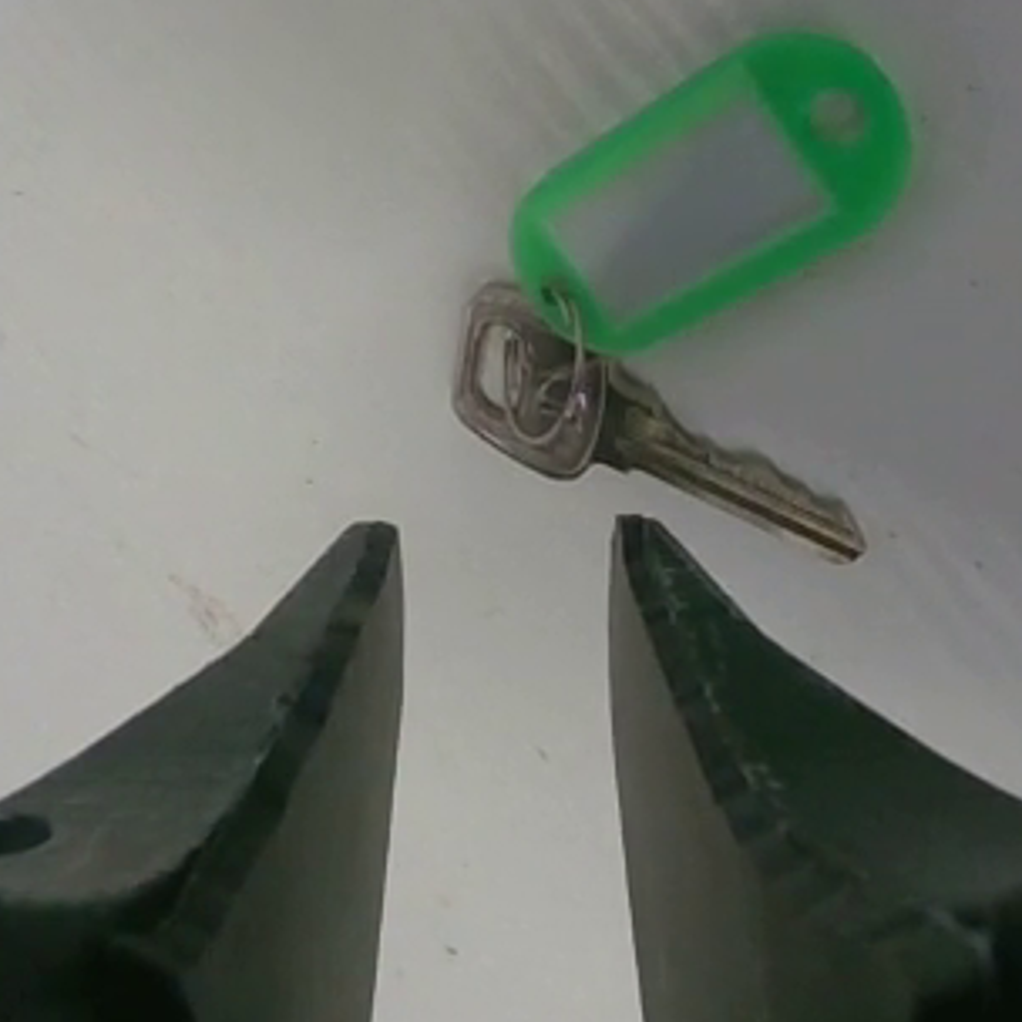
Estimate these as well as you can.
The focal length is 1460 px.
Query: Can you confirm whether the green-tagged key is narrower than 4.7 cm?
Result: yes
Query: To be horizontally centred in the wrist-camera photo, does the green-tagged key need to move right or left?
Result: left
